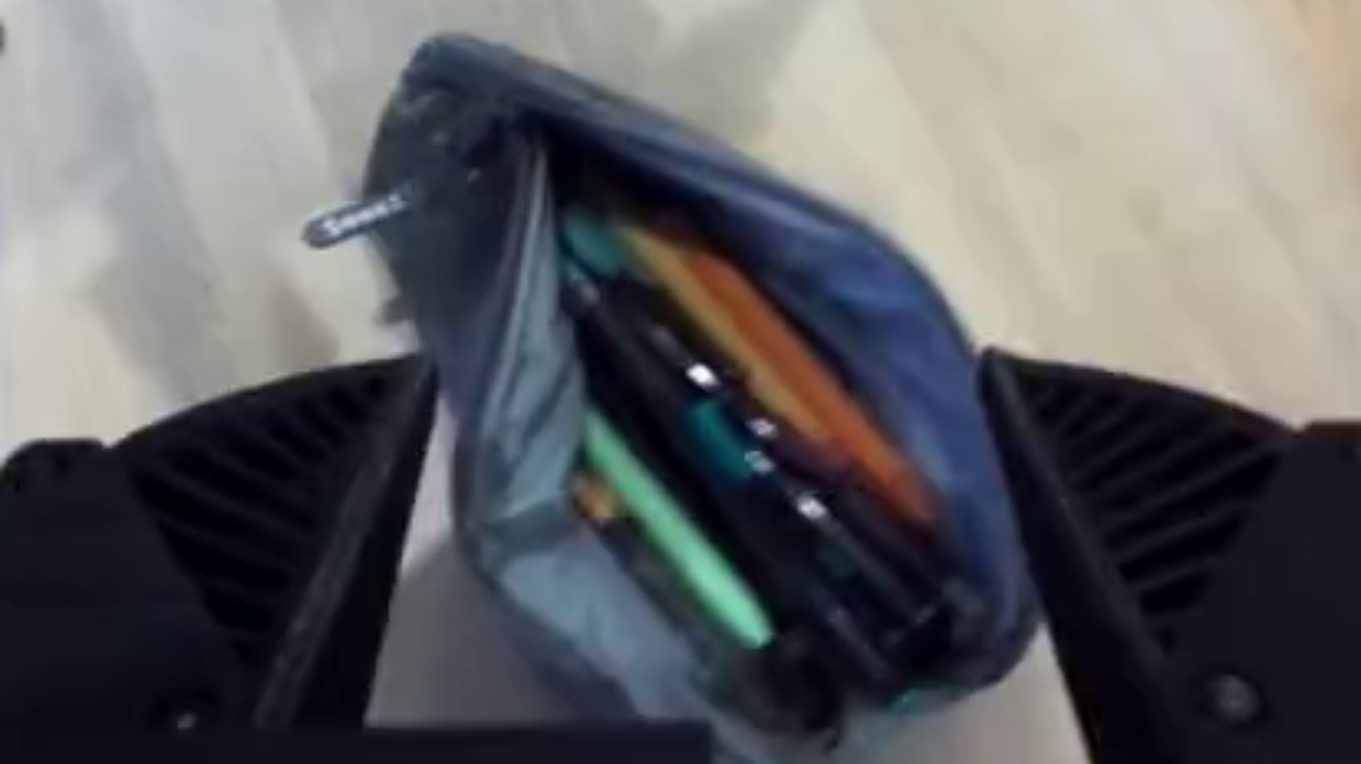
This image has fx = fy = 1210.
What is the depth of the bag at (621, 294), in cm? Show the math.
Real size ≈ 21.0 cm
Endpoints: (464, 37), (889, 730)
Size in the image = √((889 - 464)² + (730 - 37)²) = 813 px
Depth = focal length · real size / size in the image = 1210 · 21.0 / 813 = 31.3 cm
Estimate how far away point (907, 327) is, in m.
0.294
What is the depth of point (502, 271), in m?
0.308
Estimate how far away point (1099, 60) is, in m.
0.411
